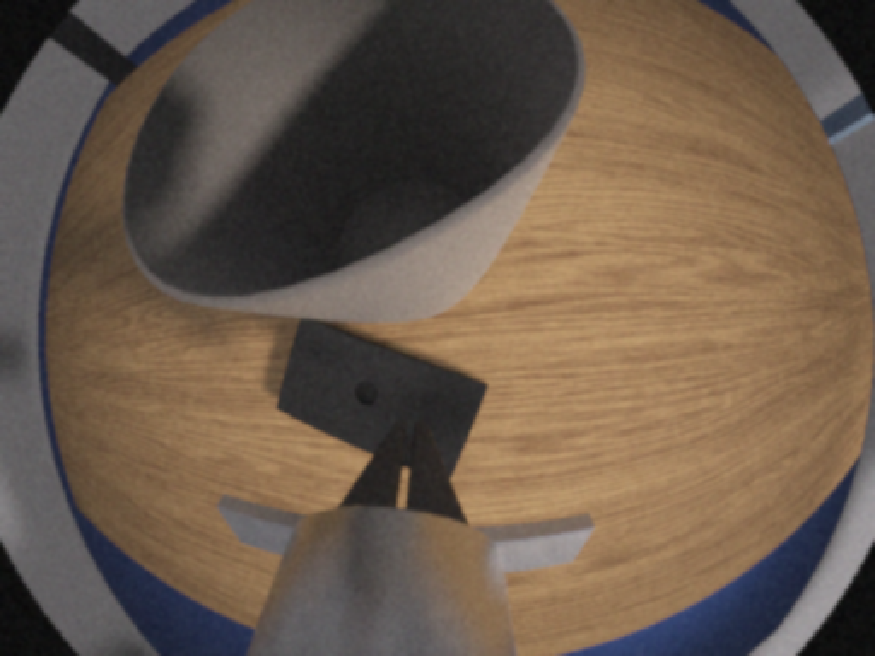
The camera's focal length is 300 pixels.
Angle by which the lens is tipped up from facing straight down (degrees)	4°
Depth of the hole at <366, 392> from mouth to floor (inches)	0.3 in
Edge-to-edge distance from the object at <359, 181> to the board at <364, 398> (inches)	0.6 in
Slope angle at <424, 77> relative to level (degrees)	88°
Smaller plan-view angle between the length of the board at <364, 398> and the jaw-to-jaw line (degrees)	19°
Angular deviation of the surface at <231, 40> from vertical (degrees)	0°
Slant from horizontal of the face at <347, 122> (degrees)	88°
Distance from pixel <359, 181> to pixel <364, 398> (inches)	4.8 in
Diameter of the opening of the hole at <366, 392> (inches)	0.5 in
